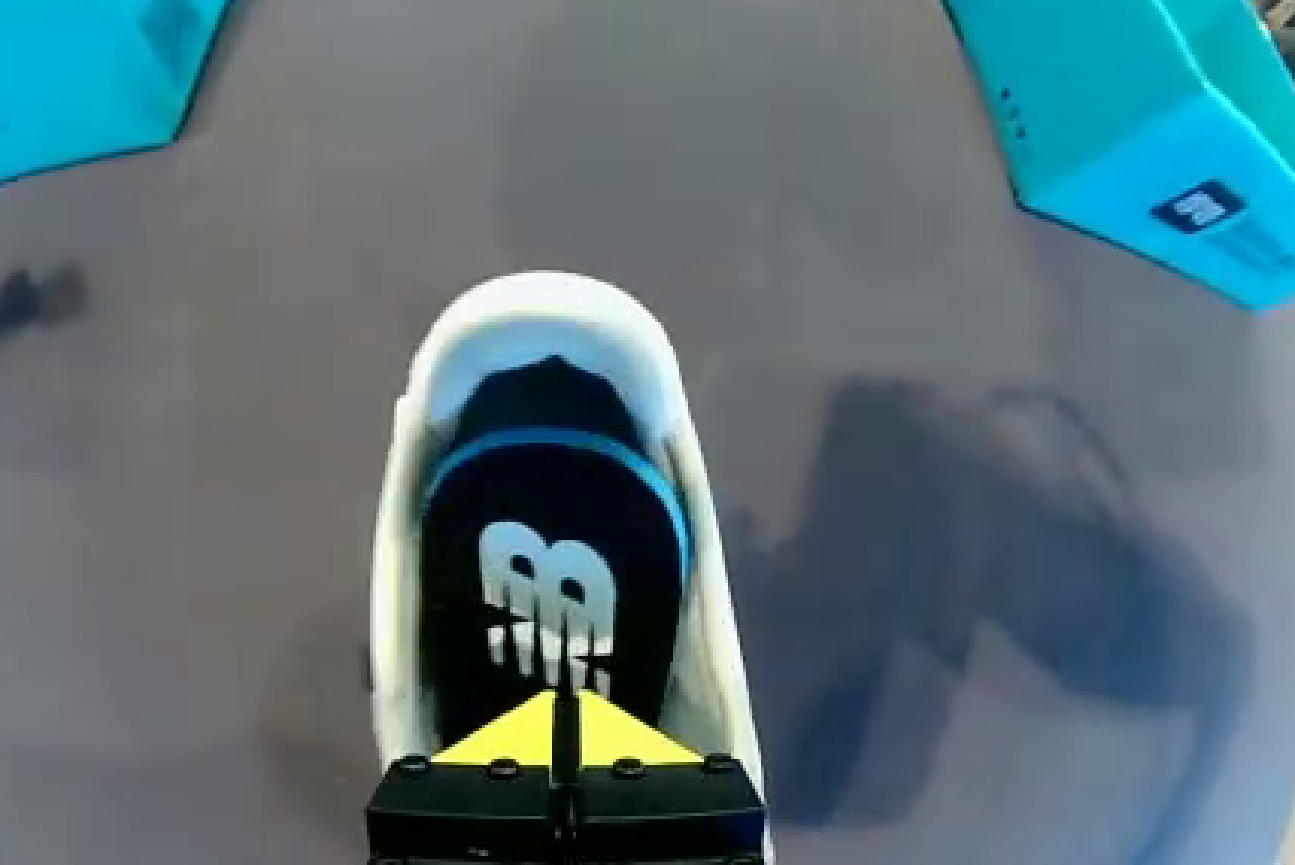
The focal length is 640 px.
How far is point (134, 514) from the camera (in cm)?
19.8
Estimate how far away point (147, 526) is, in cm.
19.8
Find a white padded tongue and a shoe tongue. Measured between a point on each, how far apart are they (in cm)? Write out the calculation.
White padded tongue: at (523, 320), depth ≈ 10.2 cm
Shoe tongue: at (544, 396), depth ≈ 11.1 cm
Offset across the image ≈ 1.2 cm
Depth offset = 11.1 - 10.2 = 0.9 cm
Distance = √(offset across the image² + depth offset²) = √(1.2² + 0.9²) = 1.5 cm
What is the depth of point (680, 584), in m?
0.124
